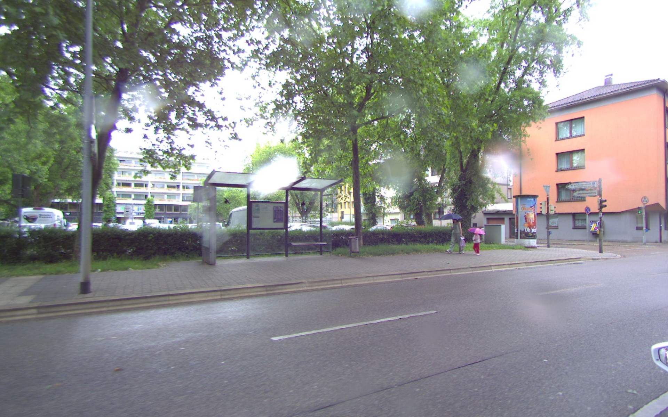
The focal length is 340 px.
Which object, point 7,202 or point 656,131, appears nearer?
point 656,131

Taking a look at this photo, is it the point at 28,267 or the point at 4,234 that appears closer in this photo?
the point at 28,267

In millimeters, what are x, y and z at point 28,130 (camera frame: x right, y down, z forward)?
(-17797, -4504, 19786)

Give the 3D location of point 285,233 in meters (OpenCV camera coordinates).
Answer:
(-1.96, 0.84, 13.15)

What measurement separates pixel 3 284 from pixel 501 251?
646 inches

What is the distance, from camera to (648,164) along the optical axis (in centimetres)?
2649

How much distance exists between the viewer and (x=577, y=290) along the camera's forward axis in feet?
24.8

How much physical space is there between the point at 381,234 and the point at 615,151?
23800 millimetres

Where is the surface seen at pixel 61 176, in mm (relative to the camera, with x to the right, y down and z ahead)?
(-38657, -4687, 48114)

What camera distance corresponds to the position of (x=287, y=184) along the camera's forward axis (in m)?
12.9

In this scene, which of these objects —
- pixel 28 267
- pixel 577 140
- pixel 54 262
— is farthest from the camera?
pixel 577 140

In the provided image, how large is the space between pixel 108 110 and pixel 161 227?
4.18 meters

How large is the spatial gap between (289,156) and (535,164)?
92.5 ft

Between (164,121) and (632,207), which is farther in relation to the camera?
(632,207)

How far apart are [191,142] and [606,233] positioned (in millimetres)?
32894

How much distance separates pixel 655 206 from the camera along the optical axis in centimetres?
2730

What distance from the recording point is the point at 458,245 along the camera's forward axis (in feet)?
49.5

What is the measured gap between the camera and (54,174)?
4856 cm

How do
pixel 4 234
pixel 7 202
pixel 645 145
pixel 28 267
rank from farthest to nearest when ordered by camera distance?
pixel 7 202, pixel 645 145, pixel 4 234, pixel 28 267

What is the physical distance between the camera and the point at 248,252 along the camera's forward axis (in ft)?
46.6

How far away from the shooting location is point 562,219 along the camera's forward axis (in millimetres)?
31767

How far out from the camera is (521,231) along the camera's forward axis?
2154 cm

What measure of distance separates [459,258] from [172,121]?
12007 millimetres
